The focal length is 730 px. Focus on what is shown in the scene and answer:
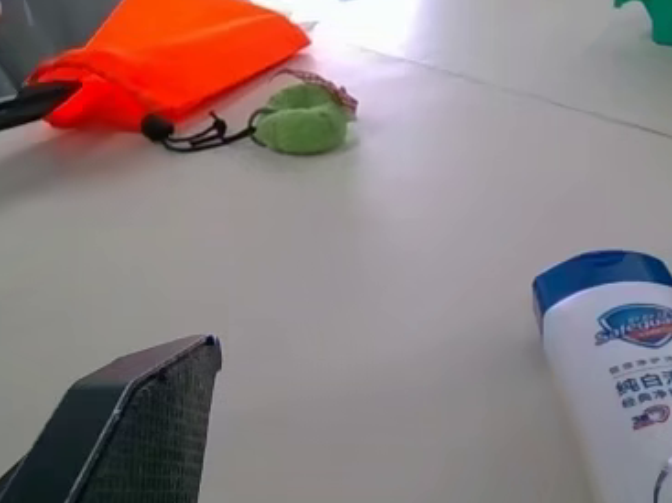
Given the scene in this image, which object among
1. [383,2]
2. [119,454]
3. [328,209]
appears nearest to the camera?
[119,454]

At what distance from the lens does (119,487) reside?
69 mm

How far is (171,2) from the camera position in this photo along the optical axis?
58.7 cm

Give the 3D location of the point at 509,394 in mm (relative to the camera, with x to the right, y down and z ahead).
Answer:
(54, 44, 217)

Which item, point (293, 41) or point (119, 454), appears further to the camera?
point (293, 41)

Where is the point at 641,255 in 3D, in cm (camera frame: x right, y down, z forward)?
(9.8, 0.1, 22.7)

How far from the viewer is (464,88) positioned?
46.9 centimetres

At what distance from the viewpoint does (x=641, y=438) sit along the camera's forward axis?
0.160 meters

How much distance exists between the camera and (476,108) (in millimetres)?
437

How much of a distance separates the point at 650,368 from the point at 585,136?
22.7cm

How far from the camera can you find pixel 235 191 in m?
0.386

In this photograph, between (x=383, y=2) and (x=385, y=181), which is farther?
(x=383, y=2)

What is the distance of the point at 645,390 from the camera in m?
0.171

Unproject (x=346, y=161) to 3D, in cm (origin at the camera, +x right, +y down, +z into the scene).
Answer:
(0.7, -4.7, 39.5)

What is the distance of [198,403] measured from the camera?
0.092 m

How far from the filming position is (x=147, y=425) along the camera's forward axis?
0.250 ft

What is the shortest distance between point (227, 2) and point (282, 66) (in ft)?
0.228

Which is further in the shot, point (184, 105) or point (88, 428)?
point (184, 105)

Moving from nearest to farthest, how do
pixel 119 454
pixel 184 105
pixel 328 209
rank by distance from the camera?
pixel 119 454
pixel 328 209
pixel 184 105

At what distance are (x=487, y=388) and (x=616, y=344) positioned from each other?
4.6 centimetres

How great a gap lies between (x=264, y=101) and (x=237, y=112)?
22 mm

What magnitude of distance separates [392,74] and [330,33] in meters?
0.146

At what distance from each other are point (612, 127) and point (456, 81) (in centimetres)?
13.0
